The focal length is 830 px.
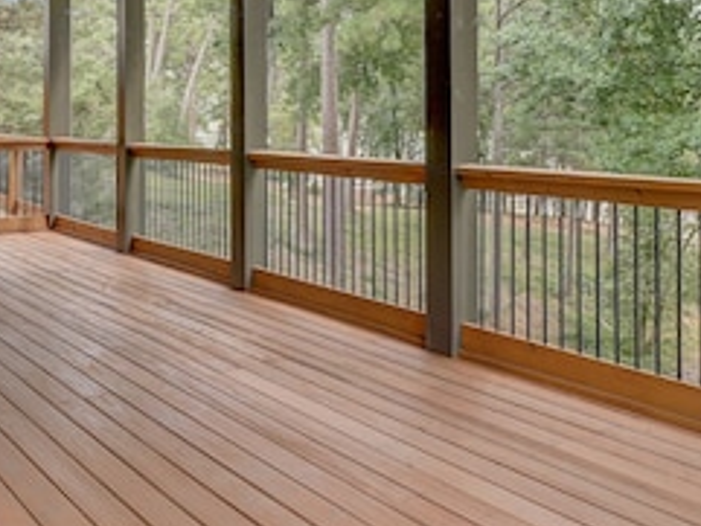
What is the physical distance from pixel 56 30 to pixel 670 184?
6.79 metres

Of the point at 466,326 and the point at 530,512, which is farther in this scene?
the point at 466,326

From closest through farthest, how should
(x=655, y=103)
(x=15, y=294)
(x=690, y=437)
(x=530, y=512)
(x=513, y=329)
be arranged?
(x=530, y=512)
(x=690, y=437)
(x=513, y=329)
(x=15, y=294)
(x=655, y=103)

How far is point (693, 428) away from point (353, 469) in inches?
55.4

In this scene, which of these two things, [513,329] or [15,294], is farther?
[15,294]

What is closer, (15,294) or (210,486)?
(210,486)

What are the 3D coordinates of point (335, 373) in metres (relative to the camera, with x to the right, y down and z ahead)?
(-0.09, 0.50, 4.11)

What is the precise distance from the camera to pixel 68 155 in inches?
324

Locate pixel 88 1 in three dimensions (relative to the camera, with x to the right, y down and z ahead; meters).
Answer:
(-4.82, -4.80, 14.29)

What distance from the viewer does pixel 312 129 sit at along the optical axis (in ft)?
37.4

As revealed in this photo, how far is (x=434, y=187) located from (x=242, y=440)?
179 cm

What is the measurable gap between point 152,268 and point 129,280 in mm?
505

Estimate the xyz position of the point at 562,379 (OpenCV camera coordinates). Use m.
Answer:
(0.94, 0.49, 3.97)

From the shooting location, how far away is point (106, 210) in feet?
27.1

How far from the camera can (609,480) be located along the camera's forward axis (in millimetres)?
3031

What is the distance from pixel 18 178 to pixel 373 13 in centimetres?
450

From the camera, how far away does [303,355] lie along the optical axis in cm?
438

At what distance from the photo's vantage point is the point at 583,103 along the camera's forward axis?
7.29 meters

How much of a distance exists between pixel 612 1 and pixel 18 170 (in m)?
6.01

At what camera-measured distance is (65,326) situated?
480cm

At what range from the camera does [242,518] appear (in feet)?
8.73

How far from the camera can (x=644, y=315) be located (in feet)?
20.6

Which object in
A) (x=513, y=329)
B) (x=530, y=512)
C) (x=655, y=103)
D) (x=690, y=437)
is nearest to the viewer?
(x=530, y=512)
